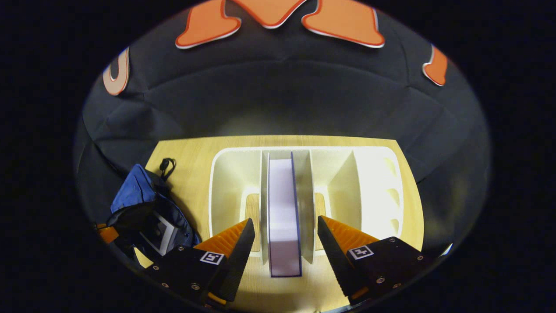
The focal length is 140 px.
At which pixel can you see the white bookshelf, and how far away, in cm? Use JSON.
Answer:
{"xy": [374, 183], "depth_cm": 19.5}

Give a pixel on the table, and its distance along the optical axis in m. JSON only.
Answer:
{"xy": [190, 156], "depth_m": 0.446}

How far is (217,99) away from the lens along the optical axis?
11.31 inches

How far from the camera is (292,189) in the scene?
13.9 centimetres

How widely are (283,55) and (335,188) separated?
32.6 cm

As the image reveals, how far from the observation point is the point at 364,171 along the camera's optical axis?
206 millimetres

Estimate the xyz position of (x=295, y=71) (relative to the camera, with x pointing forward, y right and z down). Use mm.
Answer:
(217, 33, -182)

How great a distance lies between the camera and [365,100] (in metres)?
0.265

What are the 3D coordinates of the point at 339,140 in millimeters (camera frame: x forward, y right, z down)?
(453, 213, -64)

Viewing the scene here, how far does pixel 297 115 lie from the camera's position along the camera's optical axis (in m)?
0.353

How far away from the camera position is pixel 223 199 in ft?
0.837

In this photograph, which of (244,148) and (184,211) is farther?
(184,211)

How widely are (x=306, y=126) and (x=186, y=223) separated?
0.468 meters

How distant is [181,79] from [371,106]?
458mm

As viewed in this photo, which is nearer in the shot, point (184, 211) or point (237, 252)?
point (237, 252)

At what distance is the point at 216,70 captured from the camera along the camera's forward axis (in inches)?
8.03

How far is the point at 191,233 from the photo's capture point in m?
0.267

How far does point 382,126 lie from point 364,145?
0.116 meters

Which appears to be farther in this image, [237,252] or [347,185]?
[347,185]

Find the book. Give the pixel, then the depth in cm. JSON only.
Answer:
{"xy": [282, 209], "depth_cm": 12.7}
